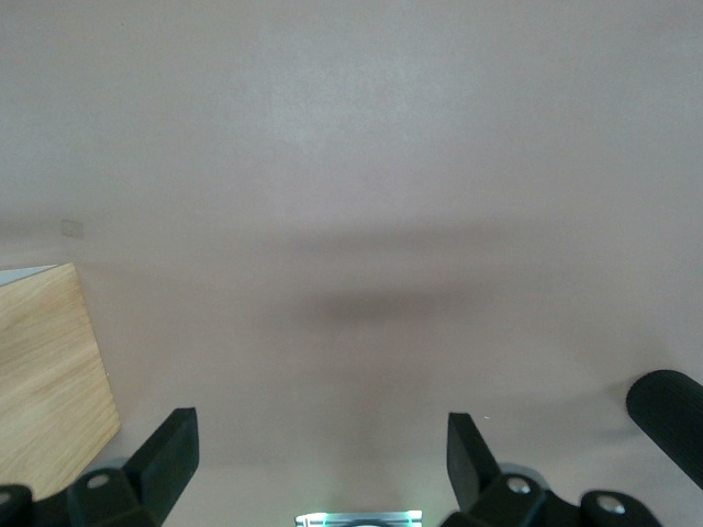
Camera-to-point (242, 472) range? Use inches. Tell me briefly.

25.2 inches or so.

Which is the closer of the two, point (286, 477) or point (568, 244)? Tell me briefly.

Point (568, 244) is nearer the lens.

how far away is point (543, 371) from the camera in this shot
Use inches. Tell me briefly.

23.0 inches.

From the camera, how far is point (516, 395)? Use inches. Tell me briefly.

Close to 23.4 inches.

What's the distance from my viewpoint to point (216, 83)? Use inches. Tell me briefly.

Maybe 19.9 inches.

